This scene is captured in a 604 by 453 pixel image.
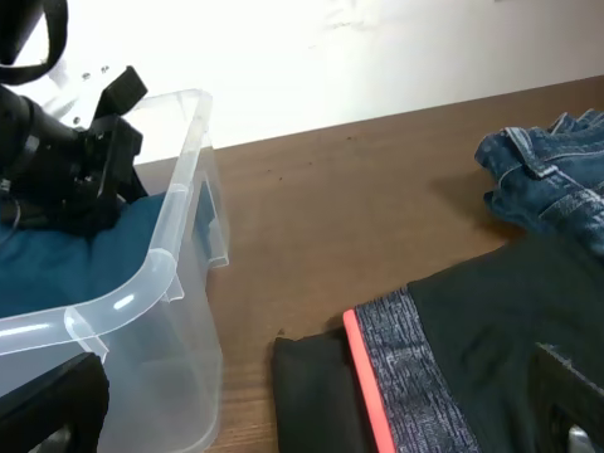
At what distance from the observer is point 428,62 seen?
1.866 ft

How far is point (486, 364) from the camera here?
21.4 cm

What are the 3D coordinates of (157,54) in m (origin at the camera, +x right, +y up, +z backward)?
(-0.187, 0.223, -0.525)

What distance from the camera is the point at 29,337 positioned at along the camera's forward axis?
0.492 feet

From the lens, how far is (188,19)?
0.505 metres

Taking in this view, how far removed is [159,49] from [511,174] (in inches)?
17.49

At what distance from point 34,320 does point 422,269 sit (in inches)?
10.56

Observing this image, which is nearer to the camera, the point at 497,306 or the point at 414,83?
the point at 497,306

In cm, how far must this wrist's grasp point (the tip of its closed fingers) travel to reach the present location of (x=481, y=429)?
13.4

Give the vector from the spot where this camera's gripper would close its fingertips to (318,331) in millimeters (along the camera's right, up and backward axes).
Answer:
(13, -42, -201)

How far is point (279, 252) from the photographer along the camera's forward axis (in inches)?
14.94

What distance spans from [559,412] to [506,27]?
606 mm

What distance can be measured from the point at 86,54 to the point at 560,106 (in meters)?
0.627

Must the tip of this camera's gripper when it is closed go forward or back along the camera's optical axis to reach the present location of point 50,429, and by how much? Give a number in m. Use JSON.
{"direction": "back", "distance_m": 0.019}

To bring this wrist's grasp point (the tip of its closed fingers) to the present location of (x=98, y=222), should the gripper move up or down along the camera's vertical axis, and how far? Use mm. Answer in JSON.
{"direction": "up", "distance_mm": 37}

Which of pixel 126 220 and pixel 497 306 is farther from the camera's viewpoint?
pixel 126 220

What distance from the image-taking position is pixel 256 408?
253 mm

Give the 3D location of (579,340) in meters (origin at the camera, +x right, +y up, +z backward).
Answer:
(0.148, -0.061, -0.217)

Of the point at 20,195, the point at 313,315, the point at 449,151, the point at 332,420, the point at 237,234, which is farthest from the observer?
the point at 449,151

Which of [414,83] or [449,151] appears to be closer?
[449,151]

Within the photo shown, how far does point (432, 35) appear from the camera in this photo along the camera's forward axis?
1.796 feet

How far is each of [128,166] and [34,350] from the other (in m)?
0.149

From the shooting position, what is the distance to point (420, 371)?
221 millimetres

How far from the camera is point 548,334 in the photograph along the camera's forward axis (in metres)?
0.223

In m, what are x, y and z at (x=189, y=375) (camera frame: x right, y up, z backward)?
(-0.058, -0.077, -0.209)

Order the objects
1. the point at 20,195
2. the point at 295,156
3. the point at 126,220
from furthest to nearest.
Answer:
the point at 295,156, the point at 126,220, the point at 20,195

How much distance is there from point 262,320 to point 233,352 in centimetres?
3.4
